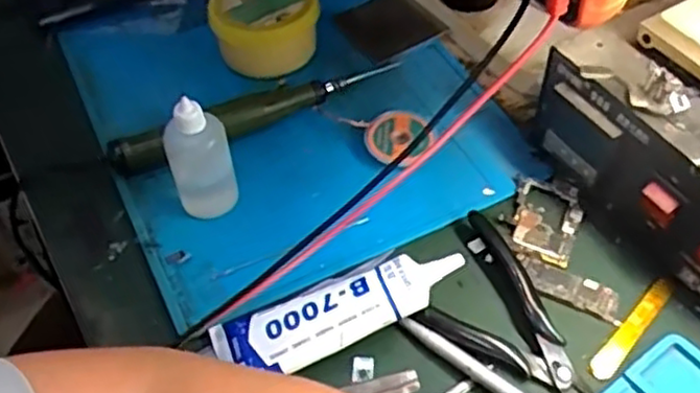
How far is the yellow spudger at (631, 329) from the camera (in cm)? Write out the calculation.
Edges: (670, 281), (594, 377)
Real size across the line of sight ≈ 6.6 cm
Size in the image = √((670 − 594)² + (377 − 281)²) = 122 px
Focal length ≈ 730 px
Distance from the camera = focal length × real size / size in the image = 730 × 6.6 / 122 = 39.5 cm
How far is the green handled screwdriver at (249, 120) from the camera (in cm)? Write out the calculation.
Edges: (110, 163), (399, 62)
Real size across the line of sight ≈ 20.5 cm
Size in the image = √((399 − 110)² + (163 − 62)²) = 306 px
Distance from the camera = focal length × real size / size in the image = 730 × 20.5 / 306 = 48.9 cm
